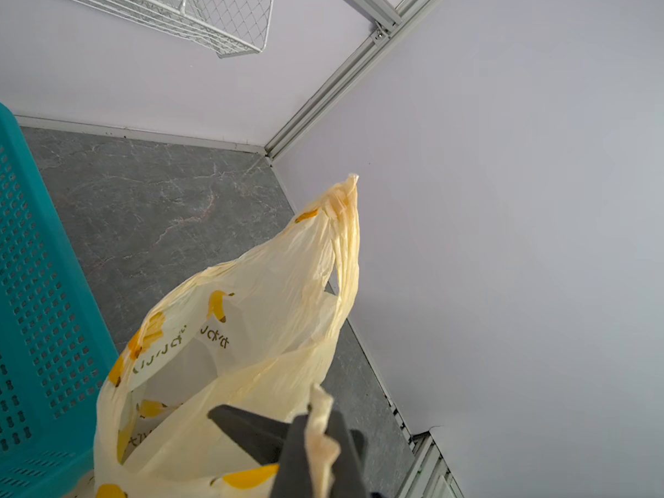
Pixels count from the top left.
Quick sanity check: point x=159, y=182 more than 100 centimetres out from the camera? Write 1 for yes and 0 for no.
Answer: 0
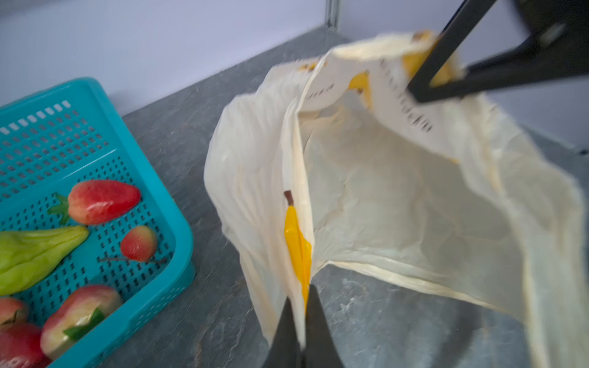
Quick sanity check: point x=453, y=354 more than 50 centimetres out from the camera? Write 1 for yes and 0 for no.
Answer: 0
